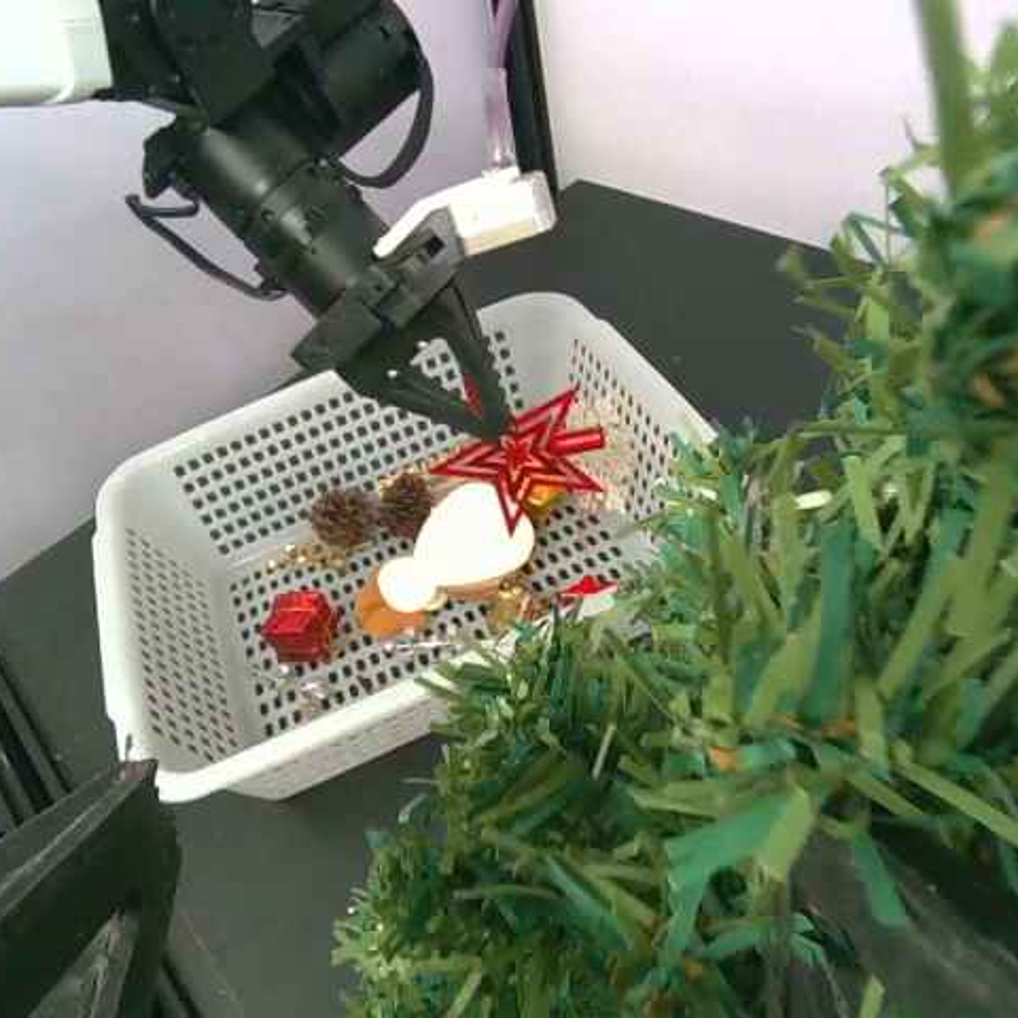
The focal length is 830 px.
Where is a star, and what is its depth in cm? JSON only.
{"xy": [524, 461], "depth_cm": 42.7}
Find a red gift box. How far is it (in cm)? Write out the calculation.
Location: (300, 630)
Edges: (290, 663), (309, 593)
Size in pixels = √((309 - 290)² + (663 - 593)²) = 73 px
True size ≈ 4.8 cm
Depth = focal length · true size / size in pixels = 830 · 4.8 / 73 = 54.6 cm
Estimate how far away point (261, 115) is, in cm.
36.2
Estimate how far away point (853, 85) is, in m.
0.605
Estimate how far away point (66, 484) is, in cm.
73.3
